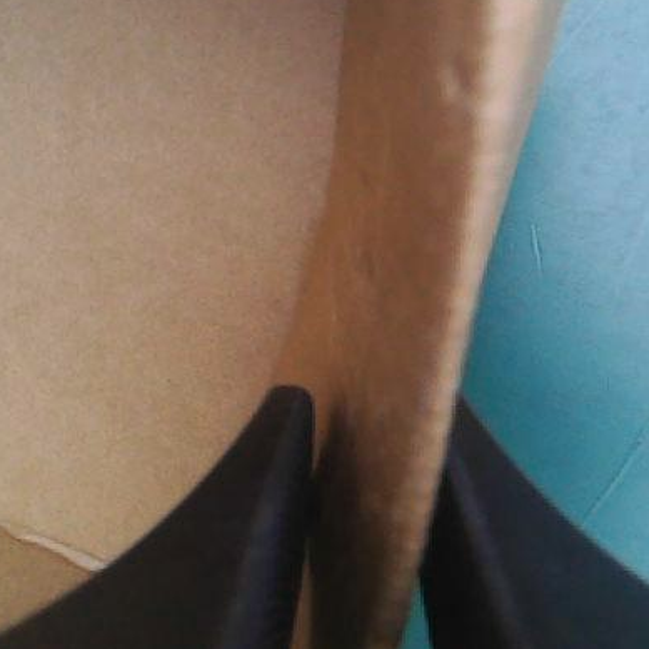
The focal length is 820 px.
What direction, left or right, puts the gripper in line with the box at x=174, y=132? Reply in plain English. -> With the gripper as reference, the box at x=174, y=132 sits to the left.
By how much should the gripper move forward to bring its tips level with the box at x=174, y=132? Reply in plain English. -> In the gripper's forward direction, the gap from the tips to the box at x=174, y=132 measures 8.4 cm.
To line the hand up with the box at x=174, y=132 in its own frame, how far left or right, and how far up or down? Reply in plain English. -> The sideways and vertical offset from the gripper's axis to the box at x=174, y=132 is 4.4 cm left and 2.7 cm up.
